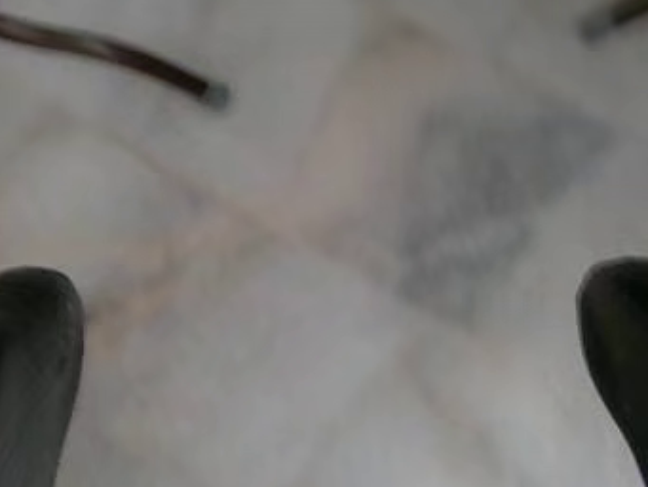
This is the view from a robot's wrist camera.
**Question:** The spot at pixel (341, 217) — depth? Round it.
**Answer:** 73 centimeters

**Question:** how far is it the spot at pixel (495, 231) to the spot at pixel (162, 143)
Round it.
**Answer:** 33 centimeters

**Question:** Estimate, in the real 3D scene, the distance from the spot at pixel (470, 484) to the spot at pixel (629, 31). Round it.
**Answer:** 51 centimeters

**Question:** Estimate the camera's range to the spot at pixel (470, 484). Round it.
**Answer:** 66 centimeters

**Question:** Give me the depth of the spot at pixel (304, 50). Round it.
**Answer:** 81 centimeters

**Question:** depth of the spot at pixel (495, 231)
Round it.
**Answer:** 74 centimeters

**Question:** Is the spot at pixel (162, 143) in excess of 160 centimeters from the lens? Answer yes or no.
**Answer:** no

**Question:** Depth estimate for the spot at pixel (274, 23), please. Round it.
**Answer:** 81 centimeters

